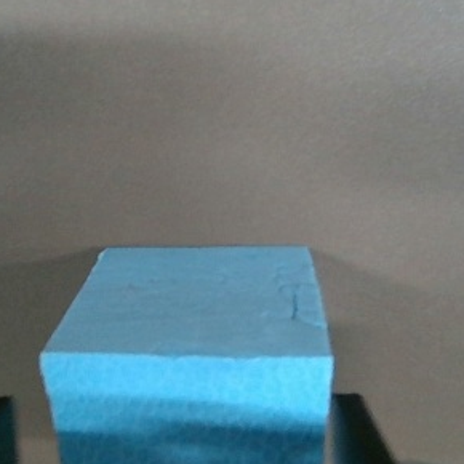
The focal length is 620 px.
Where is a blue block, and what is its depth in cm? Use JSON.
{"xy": [188, 357], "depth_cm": 12.0}
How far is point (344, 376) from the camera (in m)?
0.18
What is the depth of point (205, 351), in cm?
12.1
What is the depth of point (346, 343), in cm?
17.8
